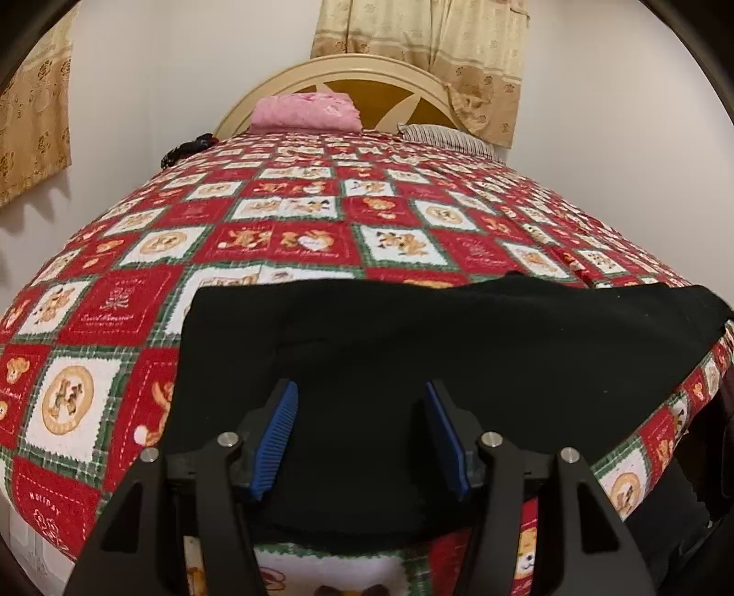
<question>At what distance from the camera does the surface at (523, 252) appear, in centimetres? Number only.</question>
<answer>29.3</answer>
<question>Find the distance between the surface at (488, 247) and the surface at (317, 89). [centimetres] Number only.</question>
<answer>148.9</answer>
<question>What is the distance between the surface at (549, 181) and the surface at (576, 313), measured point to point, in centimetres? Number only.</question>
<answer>213.4</answer>
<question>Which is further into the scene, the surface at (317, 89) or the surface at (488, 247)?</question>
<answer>surface at (317, 89)</answer>
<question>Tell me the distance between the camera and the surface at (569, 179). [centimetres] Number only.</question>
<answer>155.0</answer>
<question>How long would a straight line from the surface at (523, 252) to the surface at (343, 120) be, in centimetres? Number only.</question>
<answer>113.6</answer>
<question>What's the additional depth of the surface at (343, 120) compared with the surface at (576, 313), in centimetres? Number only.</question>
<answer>87.7</answer>
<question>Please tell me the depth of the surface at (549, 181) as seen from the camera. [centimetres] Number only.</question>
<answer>158.1</answer>
